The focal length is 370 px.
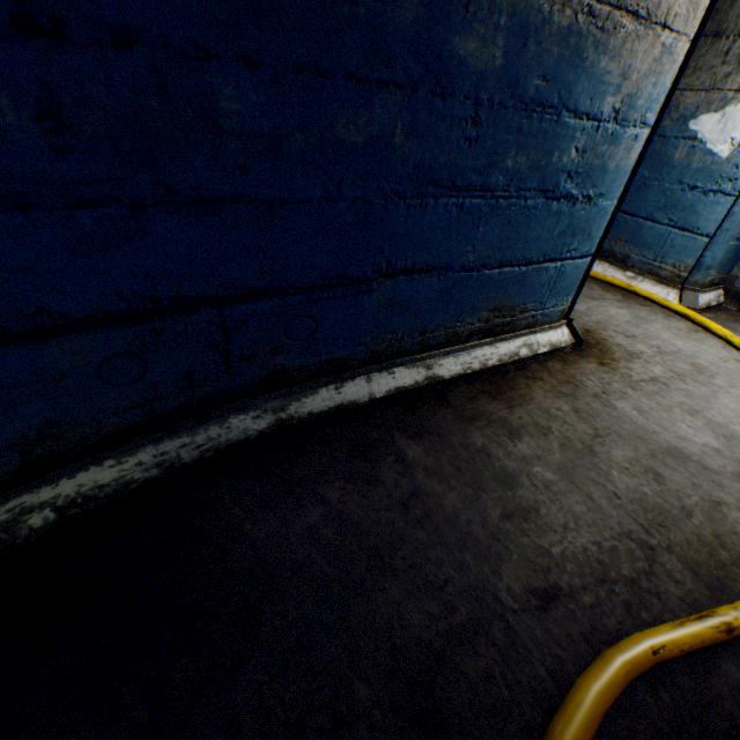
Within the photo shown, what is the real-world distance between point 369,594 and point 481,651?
34cm

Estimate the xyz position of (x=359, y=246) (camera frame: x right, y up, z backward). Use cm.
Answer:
(-4, 47, -142)

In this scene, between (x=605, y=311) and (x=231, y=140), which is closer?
(x=231, y=140)

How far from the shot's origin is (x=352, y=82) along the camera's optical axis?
110cm

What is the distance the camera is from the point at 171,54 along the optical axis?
0.86 metres

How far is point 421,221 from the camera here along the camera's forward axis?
1.50 meters

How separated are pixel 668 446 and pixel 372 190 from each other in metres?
1.86

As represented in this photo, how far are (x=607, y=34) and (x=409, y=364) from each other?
155cm

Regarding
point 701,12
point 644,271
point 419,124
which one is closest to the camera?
point 419,124

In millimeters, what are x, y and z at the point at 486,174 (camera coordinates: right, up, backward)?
(479, 807, -1524)

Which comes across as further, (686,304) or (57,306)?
(686,304)

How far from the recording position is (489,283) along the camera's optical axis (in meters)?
1.92

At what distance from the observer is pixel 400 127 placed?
1.25m

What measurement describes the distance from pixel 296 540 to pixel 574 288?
2186mm

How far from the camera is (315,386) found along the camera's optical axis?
1.67 m

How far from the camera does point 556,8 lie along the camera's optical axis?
4.21 ft

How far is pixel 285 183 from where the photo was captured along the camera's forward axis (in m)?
1.15

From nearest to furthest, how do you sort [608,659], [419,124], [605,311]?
[608,659] → [419,124] → [605,311]

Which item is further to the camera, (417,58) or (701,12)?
(701,12)

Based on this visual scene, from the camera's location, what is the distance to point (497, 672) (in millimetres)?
1001

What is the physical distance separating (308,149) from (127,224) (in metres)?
0.56

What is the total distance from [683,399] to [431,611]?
207 cm

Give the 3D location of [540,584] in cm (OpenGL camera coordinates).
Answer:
(56, -70, -121)
